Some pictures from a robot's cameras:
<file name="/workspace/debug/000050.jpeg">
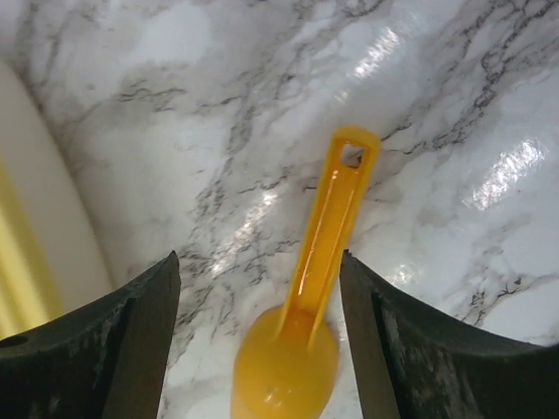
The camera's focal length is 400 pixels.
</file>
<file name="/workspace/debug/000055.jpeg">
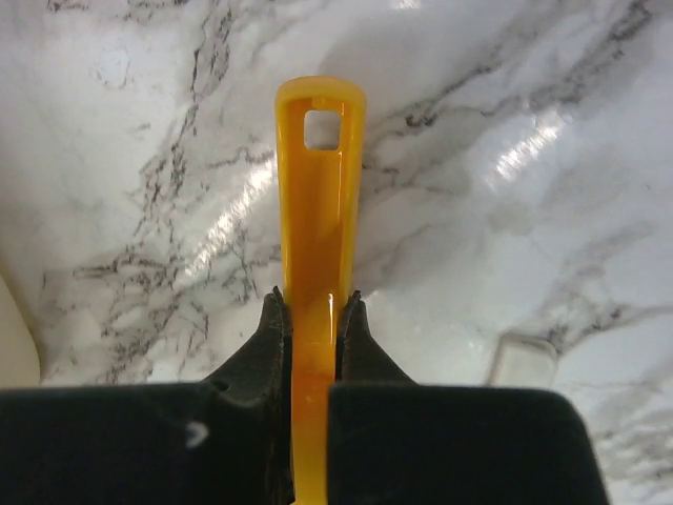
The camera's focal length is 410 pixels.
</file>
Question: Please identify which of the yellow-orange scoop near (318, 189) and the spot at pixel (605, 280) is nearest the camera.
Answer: The yellow-orange scoop near (318, 189)

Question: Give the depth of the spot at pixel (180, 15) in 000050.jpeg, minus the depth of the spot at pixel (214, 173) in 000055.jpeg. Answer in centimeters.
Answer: 6.1 cm

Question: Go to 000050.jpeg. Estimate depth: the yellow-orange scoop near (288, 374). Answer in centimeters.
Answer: 20.2 cm

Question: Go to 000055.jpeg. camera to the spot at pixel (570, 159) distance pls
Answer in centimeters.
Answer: 12.9 cm

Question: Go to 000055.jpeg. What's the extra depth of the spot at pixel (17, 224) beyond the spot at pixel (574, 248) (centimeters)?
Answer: 2.2 cm

